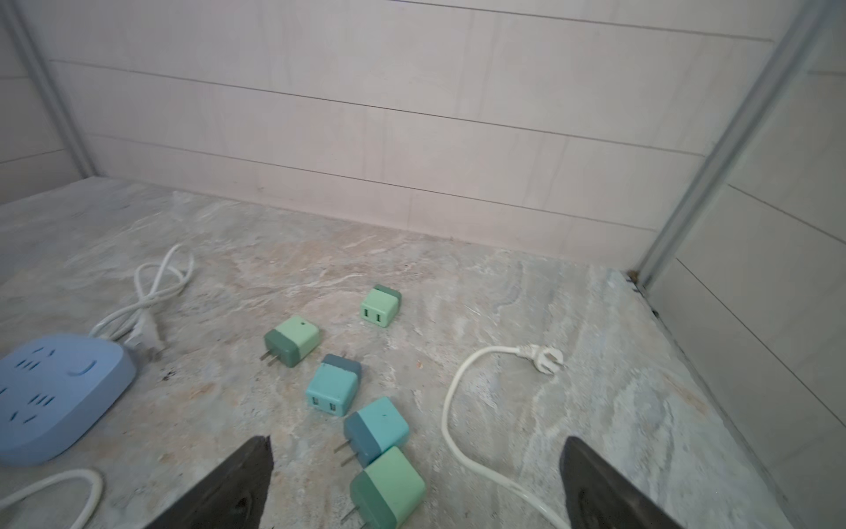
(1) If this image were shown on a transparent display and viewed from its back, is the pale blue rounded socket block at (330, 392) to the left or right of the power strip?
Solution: left
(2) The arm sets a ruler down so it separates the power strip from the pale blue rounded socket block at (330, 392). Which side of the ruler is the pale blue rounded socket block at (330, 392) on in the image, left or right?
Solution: right
